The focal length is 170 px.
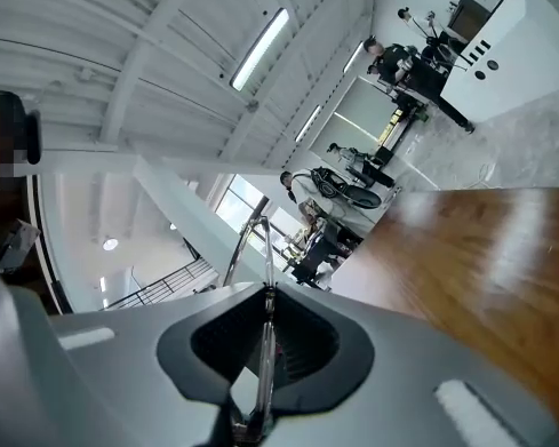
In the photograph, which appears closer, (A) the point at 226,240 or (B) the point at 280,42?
(A) the point at 226,240

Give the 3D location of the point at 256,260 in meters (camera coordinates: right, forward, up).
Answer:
(-0.159, 1.210, -0.259)

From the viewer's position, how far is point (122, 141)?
122.3 cm

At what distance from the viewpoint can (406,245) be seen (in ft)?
1.694

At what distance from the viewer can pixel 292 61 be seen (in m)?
2.026

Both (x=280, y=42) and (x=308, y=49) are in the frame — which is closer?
(x=280, y=42)

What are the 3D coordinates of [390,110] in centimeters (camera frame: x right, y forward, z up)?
(338.8, 399.7, 324.5)

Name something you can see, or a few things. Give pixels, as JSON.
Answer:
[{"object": "glasses", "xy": [270, 268]}]

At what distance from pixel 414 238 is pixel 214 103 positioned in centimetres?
252.1

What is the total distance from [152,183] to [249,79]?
204.8 cm

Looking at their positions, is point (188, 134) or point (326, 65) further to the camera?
point (326, 65)

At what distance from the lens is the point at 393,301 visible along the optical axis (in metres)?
0.410

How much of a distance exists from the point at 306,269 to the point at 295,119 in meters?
3.927

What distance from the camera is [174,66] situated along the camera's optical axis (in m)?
1.108

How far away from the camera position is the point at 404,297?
38.3 cm

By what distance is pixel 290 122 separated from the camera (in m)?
4.027

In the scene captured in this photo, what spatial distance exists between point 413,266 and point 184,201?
1.384 m

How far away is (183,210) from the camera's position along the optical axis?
119.0 cm
